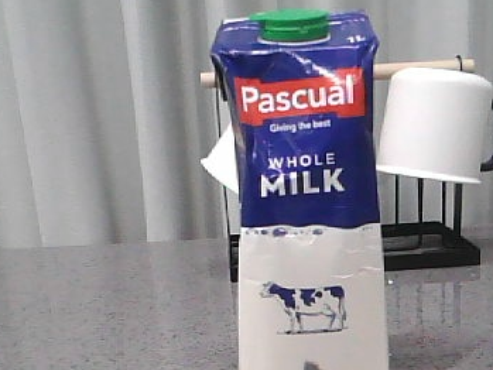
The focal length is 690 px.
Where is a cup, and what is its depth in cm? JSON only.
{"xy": [435, 108], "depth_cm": 56.0}
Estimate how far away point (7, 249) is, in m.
0.79
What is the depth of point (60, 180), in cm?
77.0
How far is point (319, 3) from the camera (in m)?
0.72
